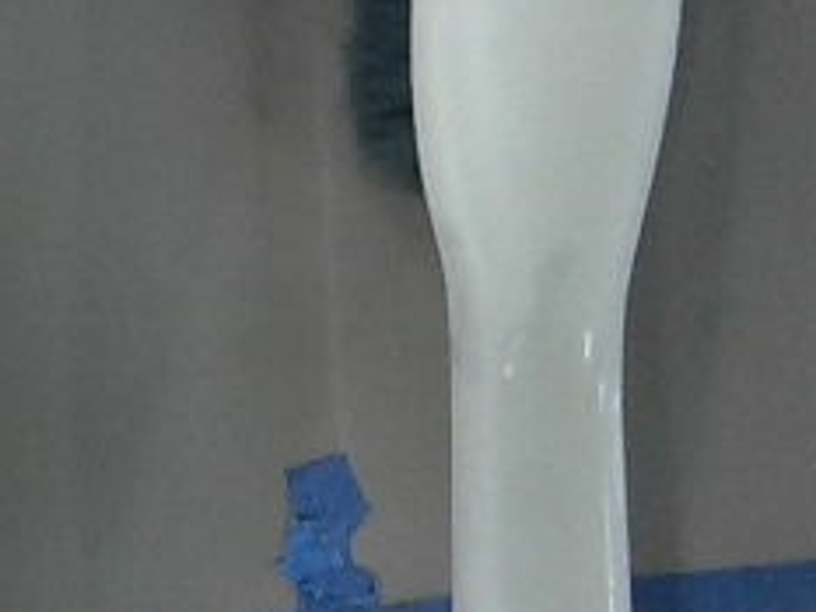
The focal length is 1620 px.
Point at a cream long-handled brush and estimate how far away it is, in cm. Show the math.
Position in the image: (569, 22)
Edge pixels: (421, 150), (655, 164)
Span in the image = √((655 − 421)² + (164 − 150)²) = 234 px
Real span ≈ 3.2 cm
Depth = focal length × real span ÷ span in the image = 1620 × 3.2 ÷ 234 = 22.2 cm
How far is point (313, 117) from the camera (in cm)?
27.2
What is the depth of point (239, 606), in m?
0.28
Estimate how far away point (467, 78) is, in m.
0.22
